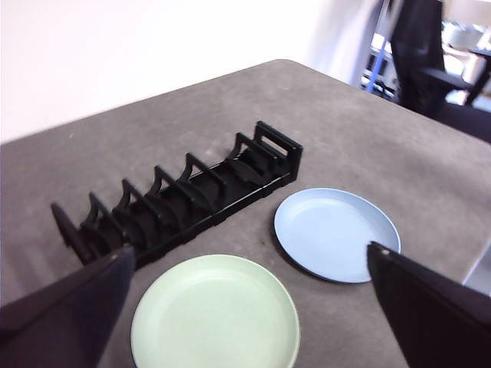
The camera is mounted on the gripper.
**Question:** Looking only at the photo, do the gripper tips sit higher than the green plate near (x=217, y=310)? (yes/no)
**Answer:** yes

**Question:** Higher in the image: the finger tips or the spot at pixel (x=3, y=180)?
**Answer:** the spot at pixel (x=3, y=180)

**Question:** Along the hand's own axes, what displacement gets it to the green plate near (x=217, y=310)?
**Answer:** 4.5 centimeters to the left, 24.5 centimeters down, 25.8 centimeters forward

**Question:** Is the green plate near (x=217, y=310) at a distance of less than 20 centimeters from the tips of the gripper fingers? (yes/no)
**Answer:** no

